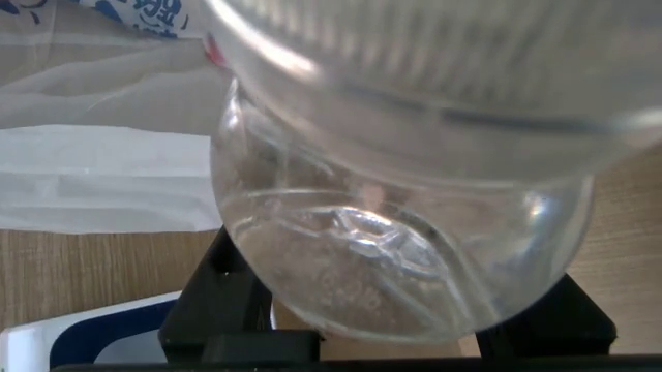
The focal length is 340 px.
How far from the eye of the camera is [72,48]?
21.2 cm

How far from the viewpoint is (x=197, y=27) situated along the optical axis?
27.3 centimetres

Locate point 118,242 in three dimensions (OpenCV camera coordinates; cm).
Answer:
(-12.8, 3.5, 20.3)

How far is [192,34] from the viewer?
27.2 cm

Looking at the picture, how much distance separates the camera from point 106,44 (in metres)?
0.226

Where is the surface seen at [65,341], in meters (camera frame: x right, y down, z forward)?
(-0.109, 0.065, 0.138)

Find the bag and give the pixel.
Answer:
(103, 176)

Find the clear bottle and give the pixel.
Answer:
(414, 228)

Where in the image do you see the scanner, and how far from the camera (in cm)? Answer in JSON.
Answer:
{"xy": [92, 336], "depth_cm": 14.6}

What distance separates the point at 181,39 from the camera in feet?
0.871

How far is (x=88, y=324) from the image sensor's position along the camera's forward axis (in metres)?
0.146

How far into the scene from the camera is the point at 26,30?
0.664ft

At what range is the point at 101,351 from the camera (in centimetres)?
14.5
